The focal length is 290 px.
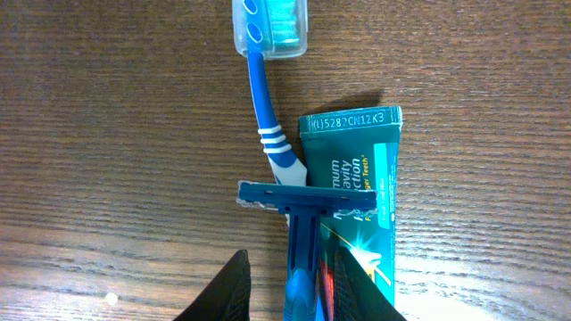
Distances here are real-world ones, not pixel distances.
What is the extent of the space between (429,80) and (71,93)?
0.138 meters

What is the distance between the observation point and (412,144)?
0.107m

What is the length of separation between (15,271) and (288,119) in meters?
0.135

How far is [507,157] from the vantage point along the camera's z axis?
0.347 ft

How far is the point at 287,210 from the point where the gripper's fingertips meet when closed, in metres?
0.020

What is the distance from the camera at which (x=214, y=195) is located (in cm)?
11.5

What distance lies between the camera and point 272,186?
0.089m

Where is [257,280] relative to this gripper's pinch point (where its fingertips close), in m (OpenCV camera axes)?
(-0.010, 0.014, 0.023)

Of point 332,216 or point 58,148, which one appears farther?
point 58,148

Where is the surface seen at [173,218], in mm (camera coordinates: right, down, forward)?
(-44, 24, 117)

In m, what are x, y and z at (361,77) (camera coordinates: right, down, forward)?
(0.029, -0.030, 0.106)

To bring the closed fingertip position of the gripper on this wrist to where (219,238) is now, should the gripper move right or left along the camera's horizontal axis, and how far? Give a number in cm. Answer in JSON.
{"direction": "left", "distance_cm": 2.5}

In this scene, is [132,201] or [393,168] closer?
[393,168]

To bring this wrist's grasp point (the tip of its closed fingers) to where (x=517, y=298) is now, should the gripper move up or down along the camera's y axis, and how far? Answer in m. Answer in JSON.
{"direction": "down", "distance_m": 0.019}

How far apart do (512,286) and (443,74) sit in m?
0.086

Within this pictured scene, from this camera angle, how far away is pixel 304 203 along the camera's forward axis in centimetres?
8.6

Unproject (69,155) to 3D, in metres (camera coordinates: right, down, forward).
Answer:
(-0.087, -0.002, 0.117)

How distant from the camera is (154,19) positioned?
109 mm

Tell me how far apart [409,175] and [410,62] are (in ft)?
0.135

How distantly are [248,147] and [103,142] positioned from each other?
59mm

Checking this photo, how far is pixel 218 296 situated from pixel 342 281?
0.032 meters

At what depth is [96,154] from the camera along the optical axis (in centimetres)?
11.6

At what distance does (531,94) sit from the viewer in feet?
0.337

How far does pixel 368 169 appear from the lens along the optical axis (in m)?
0.096
